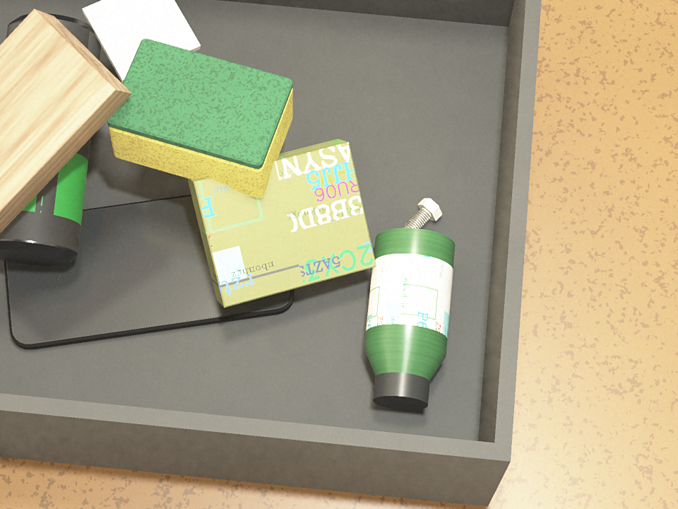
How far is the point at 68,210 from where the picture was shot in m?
0.854

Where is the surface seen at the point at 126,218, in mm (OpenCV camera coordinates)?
(-122, -21, 899)

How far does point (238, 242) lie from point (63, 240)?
3.76 inches

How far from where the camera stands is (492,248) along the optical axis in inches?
35.42

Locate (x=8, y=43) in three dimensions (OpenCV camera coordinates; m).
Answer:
(-0.165, -0.105, 0.782)

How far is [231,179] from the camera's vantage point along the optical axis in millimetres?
828

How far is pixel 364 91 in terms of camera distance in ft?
3.065

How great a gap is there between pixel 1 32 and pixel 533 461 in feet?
1.338

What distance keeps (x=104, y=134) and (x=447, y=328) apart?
0.237 meters

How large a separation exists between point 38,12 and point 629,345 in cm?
37.4

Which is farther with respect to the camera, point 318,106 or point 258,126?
point 318,106

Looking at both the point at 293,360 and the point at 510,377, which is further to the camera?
the point at 293,360

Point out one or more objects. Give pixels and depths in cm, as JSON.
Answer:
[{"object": "phone", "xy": [125, 281], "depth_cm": 88.6}, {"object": "bottle", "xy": [408, 314], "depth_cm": 84.1}]

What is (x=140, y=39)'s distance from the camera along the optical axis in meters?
0.877

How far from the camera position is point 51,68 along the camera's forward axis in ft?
2.558

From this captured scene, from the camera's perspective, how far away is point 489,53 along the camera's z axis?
0.943 m

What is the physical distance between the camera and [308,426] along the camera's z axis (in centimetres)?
74.8

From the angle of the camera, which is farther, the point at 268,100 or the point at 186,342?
the point at 186,342
